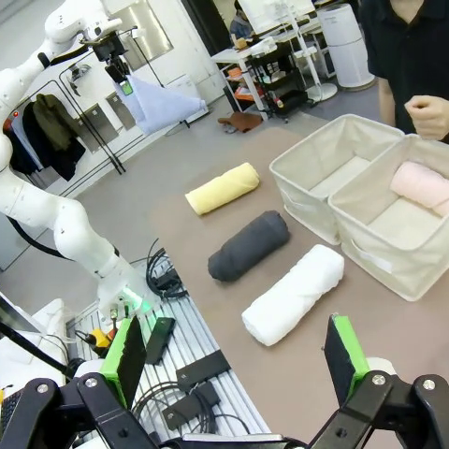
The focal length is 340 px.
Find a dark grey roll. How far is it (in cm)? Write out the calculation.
Pixel: (266, 234)
Opposite edges: (211, 275), (283, 221)
Size in the image = sqrt((283 - 211)^2 + (275 - 221)^2) = 90 px
Actual size: about 20.7 cm
Depth = focal length * actual size / size in the image = 340 * 20.7 / 90 = 78.2 cm
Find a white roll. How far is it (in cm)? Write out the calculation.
Pixel: (269, 318)
Opposite edges: (253, 335), (336, 253)
Size in the image = sqrt((336 - 253)^2 + (335 - 253)^2) = 117 px
Actual size: about 21.9 cm
Depth = focal length * actual size / size in the image = 340 * 21.9 / 117 = 63.6 cm
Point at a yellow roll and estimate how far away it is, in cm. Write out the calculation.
Pixel: (238, 181)
Opposite edges: (191, 206), (256, 172)
Size in the image = sqrt((256 - 191)^2 + (206 - 172)^2) = 73 px
Actual size: about 21.1 cm
Depth = focal length * actual size / size in the image = 340 * 21.1 / 73 = 98.3 cm
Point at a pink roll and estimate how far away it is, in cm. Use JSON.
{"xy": [415, 181], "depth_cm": 65.8}
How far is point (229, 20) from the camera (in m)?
3.58
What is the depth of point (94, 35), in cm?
73.6
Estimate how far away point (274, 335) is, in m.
0.59
